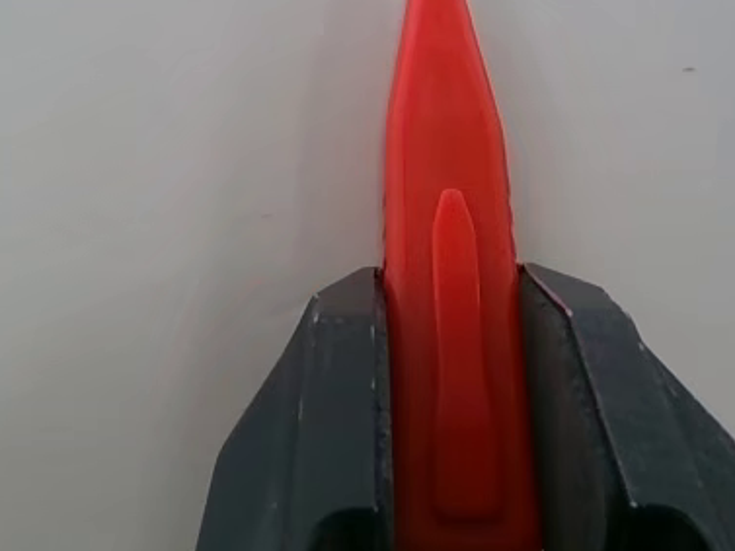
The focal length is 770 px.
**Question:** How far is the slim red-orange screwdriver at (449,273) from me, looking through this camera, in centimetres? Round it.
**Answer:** Around 9 cm.

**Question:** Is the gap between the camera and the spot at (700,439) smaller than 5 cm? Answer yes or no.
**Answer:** no

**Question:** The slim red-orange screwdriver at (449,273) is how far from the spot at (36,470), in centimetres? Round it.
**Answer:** Around 5 cm, point to point.

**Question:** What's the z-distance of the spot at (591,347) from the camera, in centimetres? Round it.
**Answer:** 7 cm.

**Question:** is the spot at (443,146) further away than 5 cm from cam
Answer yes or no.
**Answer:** yes

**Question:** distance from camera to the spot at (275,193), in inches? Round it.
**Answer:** 5 in or so.

